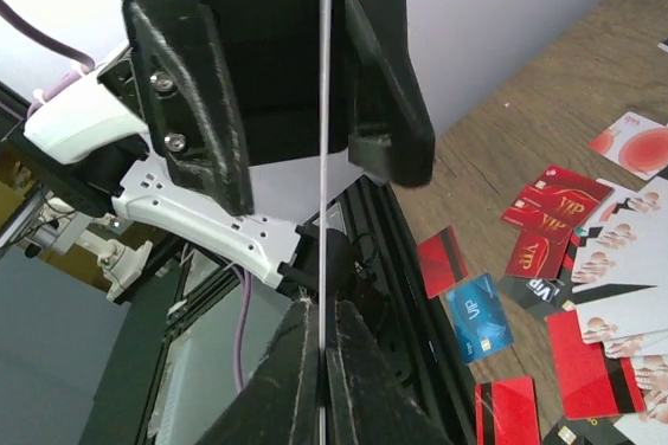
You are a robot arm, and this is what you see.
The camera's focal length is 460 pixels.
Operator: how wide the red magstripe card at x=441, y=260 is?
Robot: Close to 5.3 cm.
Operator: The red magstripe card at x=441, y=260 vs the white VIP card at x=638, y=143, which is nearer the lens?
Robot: Going with the white VIP card.
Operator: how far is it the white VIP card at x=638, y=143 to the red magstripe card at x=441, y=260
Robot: That's roughly 23.6 cm.
